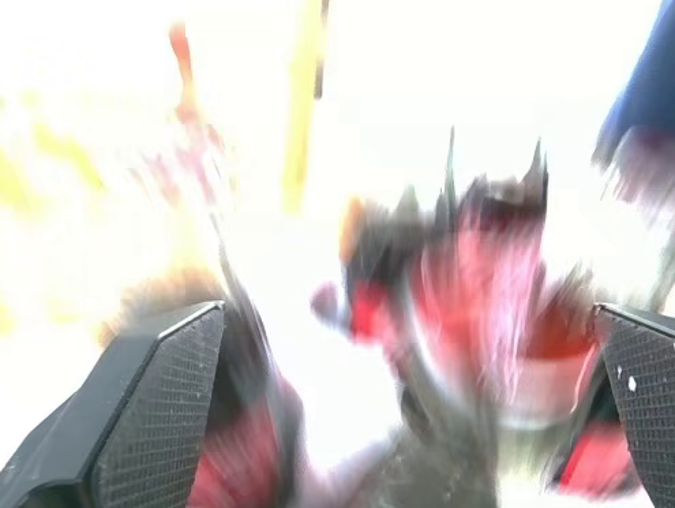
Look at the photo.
In this image, the depth of the spot at pixel (640, 458) is roughly 3.3 inches.
The spot at pixel (288, 406) lies at roughly 7.0 inches from the camera.
Going straight from the spot at pixel (55, 464) to the spot at pixel (288, 406) covers 4.9 inches.
Between the spot at pixel (169, 331) and the spot at pixel (55, 464), the lens is nearest to the spot at pixel (55, 464).
In the depth comparison of the spot at pixel (292, 407) and the spot at pixel (670, 321), the closer one is the spot at pixel (670, 321).
The z-distance from the camera to the spot at pixel (337, 346) is 8.8 inches.
